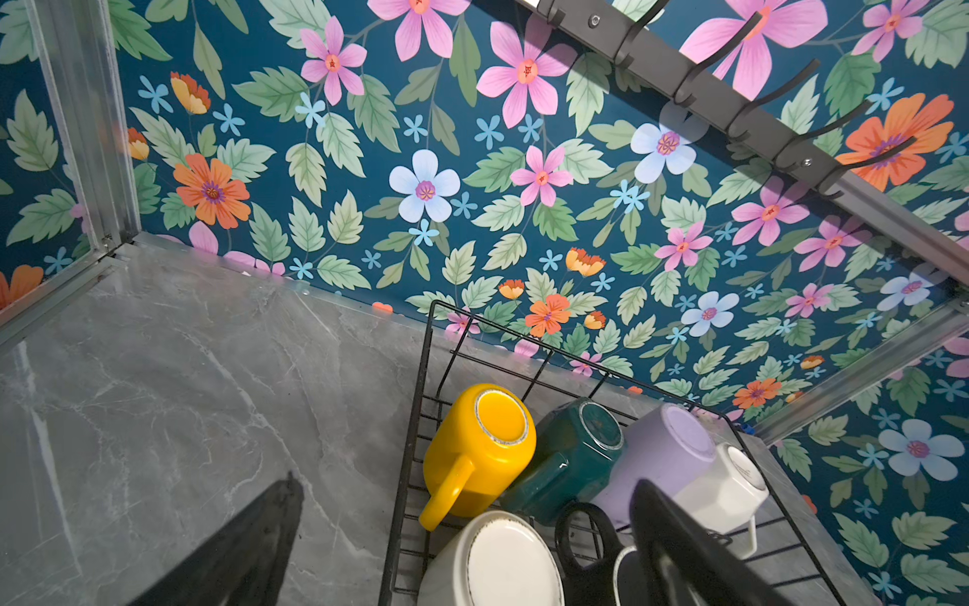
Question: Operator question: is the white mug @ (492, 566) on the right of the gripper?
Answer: yes

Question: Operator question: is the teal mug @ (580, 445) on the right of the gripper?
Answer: yes

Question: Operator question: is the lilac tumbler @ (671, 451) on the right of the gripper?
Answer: yes

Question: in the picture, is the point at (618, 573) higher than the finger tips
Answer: no

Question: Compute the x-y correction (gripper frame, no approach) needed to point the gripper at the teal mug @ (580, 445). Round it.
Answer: 10 cm right, 15 cm down

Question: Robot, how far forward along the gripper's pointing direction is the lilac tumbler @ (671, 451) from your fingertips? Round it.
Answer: 17 cm

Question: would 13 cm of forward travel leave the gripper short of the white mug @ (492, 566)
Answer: no

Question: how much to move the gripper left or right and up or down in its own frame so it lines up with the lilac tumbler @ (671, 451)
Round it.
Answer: 20 cm right, 17 cm down

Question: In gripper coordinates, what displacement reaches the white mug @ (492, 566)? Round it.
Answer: 2 cm right, 16 cm down, 7 cm forward

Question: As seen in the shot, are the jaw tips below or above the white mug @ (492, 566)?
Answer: above

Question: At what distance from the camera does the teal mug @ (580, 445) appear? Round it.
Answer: 30 cm

